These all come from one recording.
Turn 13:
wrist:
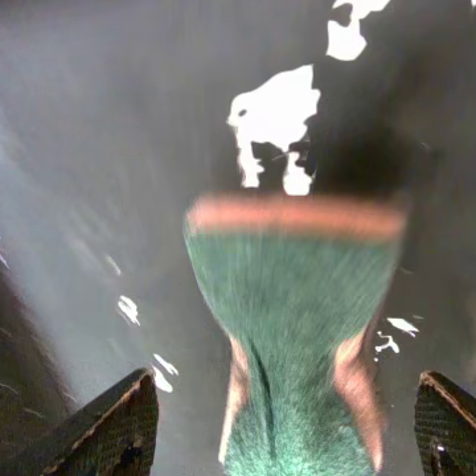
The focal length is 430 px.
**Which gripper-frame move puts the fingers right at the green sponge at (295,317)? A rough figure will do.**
Right by 3mm, then up by 6mm, then forward by 20mm.

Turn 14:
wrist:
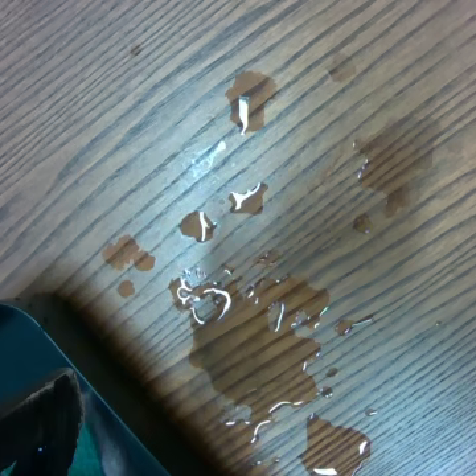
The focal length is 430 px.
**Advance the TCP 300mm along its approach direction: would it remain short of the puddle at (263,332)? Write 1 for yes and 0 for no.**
0

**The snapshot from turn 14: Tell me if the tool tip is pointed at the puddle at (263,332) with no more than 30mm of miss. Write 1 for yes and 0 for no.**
0

